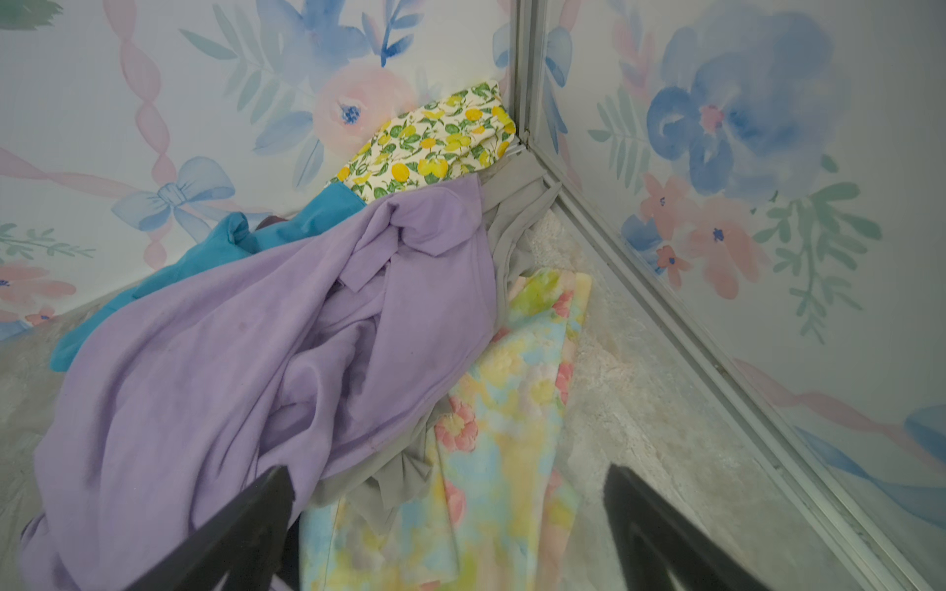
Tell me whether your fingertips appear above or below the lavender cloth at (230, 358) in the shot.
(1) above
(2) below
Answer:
(2)
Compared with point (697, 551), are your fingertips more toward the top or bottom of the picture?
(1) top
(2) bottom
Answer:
(1)
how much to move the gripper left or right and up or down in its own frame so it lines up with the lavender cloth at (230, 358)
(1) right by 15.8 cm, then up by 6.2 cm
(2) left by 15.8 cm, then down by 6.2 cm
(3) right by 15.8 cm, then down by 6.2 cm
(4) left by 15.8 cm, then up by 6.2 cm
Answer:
(2)
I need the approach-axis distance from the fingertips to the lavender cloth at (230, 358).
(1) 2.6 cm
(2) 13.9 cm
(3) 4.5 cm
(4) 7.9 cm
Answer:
(2)
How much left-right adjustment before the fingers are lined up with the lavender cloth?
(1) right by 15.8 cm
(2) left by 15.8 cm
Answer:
(2)
